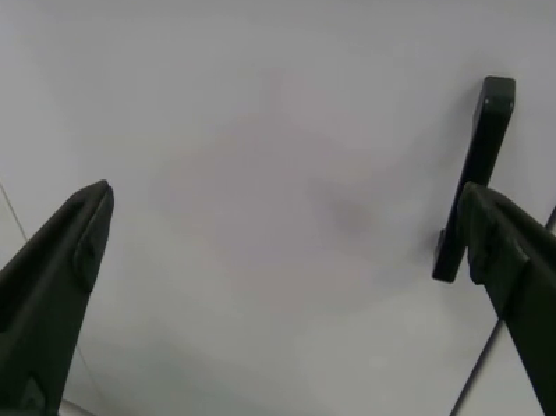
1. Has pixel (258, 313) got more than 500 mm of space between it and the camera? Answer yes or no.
No.
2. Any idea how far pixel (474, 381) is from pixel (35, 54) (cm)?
34.0 cm.
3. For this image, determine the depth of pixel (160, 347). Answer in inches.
17.3 in.
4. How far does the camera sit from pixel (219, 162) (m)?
0.267 m.
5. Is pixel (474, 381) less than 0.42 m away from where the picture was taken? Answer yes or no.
Yes.
